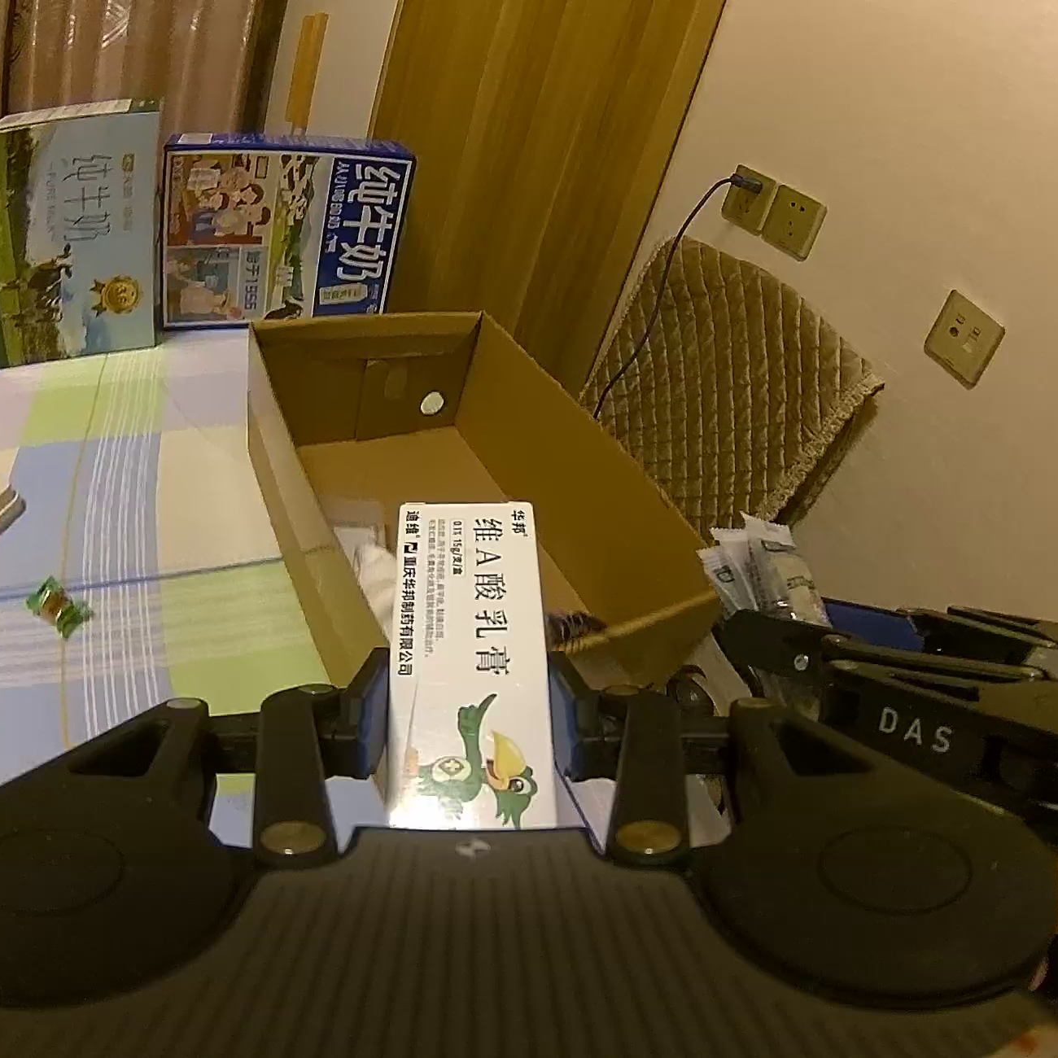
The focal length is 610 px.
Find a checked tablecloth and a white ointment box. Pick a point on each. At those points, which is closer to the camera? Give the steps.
Checked tablecloth: at (81, 456), depth ≈ 45.8 cm
White ointment box: at (468, 644), depth ≈ 14.3 cm
Compare the depths: 14.3 < 45.8
Closer: white ointment box
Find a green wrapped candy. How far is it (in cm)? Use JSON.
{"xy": [57, 607], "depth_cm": 34.2}
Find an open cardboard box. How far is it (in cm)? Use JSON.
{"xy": [617, 473], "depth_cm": 41.5}
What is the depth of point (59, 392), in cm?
50.8
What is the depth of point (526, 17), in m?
0.58
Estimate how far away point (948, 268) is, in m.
0.51
